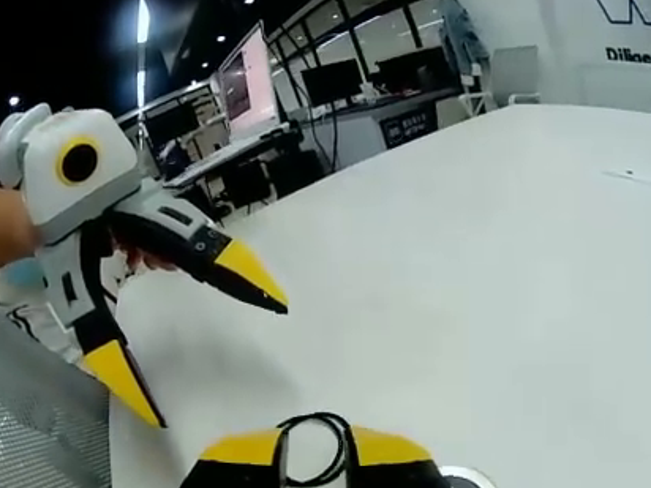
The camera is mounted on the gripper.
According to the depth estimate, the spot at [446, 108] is 2.075 metres from the camera.
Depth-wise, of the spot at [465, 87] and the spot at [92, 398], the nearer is the spot at [92, 398].
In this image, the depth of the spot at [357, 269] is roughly 0.298 metres.
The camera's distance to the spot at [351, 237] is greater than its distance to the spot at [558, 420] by 0.250 metres.
